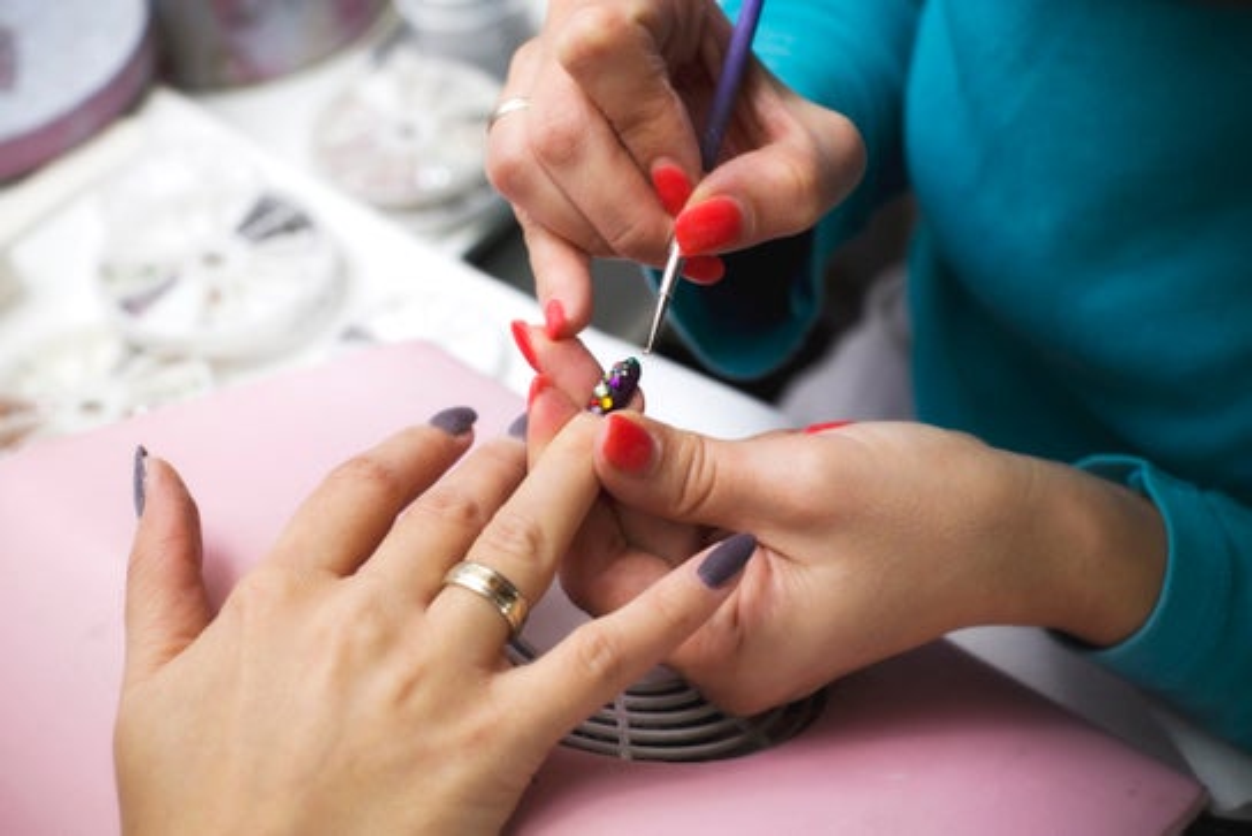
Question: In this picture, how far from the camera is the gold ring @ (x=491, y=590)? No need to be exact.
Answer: around 404 mm

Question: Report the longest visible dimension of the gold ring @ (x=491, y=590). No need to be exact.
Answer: around 20 mm

